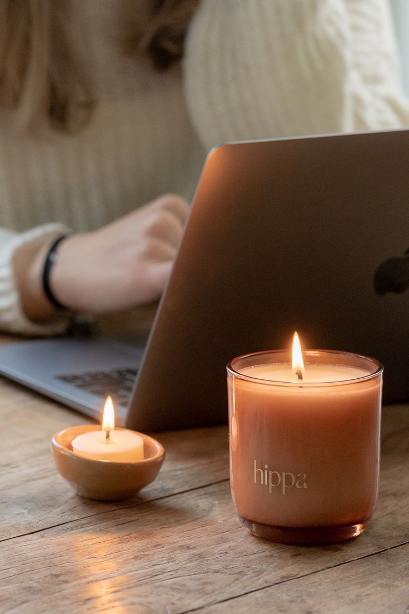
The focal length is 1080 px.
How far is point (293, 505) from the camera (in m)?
0.567
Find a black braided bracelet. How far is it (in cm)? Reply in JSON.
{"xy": [47, 271], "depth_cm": 104.5}
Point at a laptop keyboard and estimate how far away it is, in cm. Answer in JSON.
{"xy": [105, 383], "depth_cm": 76.5}
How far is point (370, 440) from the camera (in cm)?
57.6
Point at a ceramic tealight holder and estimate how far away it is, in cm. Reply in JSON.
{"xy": [105, 471], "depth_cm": 60.9}
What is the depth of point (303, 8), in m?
1.269
